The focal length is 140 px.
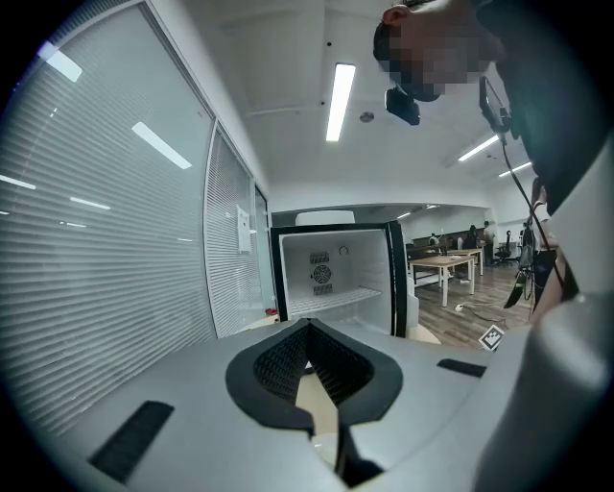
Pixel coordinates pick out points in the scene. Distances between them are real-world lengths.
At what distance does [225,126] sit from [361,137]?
9.112 feet

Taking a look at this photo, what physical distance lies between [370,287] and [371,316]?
0.434ft

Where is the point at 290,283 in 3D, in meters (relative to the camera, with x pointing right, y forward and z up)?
(-0.067, 0.601, -0.151)

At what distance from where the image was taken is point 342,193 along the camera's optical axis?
3.11 metres

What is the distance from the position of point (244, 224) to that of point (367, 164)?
3.24m

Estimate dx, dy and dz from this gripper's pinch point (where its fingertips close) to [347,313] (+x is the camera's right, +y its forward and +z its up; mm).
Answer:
(194, 548, -265)

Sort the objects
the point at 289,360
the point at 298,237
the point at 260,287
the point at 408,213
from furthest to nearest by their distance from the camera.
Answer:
the point at 408,213 > the point at 260,287 > the point at 298,237 > the point at 289,360

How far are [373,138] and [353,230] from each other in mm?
3484

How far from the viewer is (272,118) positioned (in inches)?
81.16

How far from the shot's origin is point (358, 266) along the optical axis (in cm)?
65.6

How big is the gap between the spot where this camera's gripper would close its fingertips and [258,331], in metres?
0.05

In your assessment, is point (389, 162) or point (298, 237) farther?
point (389, 162)

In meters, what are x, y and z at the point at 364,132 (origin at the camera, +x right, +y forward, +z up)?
(1.218, 2.463, 2.442)

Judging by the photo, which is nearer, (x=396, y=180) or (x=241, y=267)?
(x=241, y=267)

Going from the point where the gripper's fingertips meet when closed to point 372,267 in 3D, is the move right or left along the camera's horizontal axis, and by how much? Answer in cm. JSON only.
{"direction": "right", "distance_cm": 26.4}

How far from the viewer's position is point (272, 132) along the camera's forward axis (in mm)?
2365

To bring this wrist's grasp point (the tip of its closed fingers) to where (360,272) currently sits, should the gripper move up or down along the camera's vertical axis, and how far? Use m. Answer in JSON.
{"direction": "down", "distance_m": 0.059}

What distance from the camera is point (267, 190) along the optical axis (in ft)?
9.22

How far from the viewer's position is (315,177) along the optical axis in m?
3.11

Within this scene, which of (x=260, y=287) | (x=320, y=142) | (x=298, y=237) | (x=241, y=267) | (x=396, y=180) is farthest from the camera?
(x=396, y=180)

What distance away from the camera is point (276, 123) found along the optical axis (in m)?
2.18

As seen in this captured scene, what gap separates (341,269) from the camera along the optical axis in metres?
0.67

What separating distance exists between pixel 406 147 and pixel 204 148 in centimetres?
415.0

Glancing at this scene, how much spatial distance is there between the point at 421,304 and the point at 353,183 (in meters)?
2.88

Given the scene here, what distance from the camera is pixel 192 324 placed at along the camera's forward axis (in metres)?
0.62

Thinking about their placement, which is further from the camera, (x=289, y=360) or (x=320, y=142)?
(x=320, y=142)

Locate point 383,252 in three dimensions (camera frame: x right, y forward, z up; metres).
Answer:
(0.285, 0.501, -0.015)
